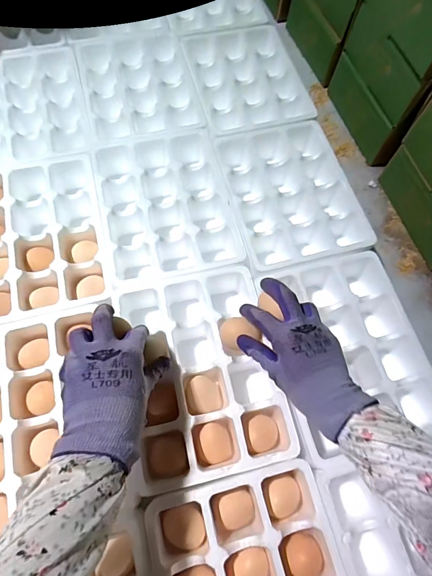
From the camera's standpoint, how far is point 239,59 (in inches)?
26.14

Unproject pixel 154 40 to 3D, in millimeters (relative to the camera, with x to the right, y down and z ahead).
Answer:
(-114, -454, 662)

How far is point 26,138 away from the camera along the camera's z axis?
1.895 feet

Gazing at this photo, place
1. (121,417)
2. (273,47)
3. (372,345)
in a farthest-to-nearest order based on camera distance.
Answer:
(273,47) > (372,345) > (121,417)

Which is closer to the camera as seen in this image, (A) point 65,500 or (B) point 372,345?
(A) point 65,500

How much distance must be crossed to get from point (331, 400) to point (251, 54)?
634mm

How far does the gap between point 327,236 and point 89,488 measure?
17.40 inches

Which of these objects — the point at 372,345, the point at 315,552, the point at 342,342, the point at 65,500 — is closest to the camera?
the point at 65,500

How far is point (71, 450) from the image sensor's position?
0.292 meters

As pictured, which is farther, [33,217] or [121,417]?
[33,217]

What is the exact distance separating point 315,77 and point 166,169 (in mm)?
426

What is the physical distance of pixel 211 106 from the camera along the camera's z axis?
612 mm

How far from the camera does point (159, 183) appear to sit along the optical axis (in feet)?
1.793

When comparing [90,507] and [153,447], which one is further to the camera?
[153,447]

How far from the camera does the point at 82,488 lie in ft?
0.882

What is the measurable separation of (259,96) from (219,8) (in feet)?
0.801

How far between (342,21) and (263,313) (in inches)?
22.56

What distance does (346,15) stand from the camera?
0.619 m

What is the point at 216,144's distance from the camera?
57.4 cm

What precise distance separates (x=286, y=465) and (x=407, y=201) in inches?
17.94

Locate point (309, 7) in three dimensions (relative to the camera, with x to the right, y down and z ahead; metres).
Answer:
(0.182, -0.548, 0.705)

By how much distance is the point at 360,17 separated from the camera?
22.77 inches

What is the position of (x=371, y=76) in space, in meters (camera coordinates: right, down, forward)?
(0.257, -0.348, 0.595)
